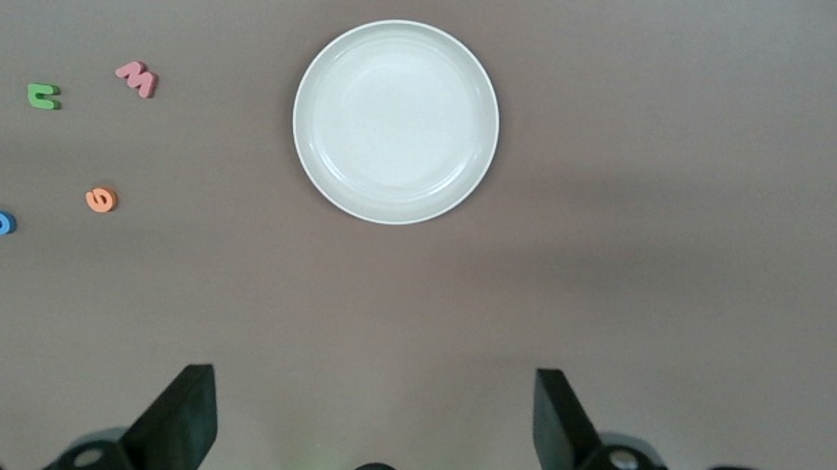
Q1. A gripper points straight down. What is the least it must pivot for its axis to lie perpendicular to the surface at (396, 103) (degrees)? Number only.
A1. 1

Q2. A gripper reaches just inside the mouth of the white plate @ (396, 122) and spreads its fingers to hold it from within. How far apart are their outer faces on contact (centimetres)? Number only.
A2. 18.6

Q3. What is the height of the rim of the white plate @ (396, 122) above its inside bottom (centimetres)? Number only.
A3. 1.7

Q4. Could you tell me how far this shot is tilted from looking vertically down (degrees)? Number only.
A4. 21

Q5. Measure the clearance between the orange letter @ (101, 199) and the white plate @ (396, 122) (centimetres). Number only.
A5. 20.1

